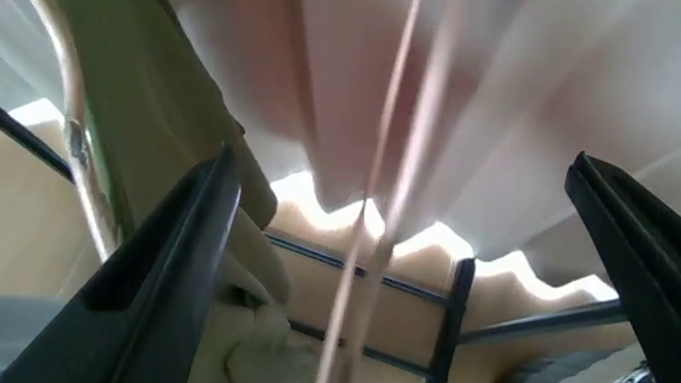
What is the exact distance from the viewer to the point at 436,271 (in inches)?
39.40

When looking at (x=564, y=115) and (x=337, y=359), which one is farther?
(x=337, y=359)

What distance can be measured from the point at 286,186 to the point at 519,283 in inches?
22.65

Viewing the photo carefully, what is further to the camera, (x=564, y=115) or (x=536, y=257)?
(x=536, y=257)

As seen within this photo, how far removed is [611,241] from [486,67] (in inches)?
16.11

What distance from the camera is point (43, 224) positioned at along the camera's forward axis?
108.1 cm

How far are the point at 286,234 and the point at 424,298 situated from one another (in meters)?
0.341

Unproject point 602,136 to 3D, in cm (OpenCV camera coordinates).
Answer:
(32.1, -6.8, 52.4)

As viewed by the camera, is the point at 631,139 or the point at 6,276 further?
the point at 6,276

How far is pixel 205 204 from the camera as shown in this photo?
4.51 inches

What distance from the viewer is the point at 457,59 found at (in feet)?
1.623

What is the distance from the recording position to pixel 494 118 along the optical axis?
57.0 centimetres

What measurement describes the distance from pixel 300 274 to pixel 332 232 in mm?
117

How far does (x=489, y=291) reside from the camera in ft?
3.237

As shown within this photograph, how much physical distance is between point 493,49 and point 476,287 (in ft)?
2.156

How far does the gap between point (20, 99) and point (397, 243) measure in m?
0.878

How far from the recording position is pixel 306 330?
0.977 metres

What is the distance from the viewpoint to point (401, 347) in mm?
958

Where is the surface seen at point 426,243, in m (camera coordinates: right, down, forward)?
(0.197, 0.120, 1.018)

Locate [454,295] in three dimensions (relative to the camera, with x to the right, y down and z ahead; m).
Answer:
(0.253, 0.231, 0.983)

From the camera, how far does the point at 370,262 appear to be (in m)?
1.005
